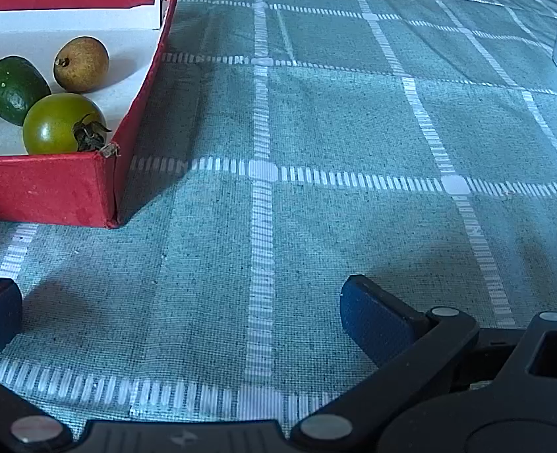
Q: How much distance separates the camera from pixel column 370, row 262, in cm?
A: I'd estimate 18.1 cm.
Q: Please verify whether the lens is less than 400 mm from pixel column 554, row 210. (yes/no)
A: Yes
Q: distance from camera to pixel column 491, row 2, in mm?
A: 465 mm.
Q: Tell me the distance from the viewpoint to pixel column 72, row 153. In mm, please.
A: 149 mm from the camera.
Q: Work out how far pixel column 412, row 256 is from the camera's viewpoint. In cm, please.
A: It's about 18.6 cm away.
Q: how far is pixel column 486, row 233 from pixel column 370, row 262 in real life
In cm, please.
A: I'd say 6.0 cm.
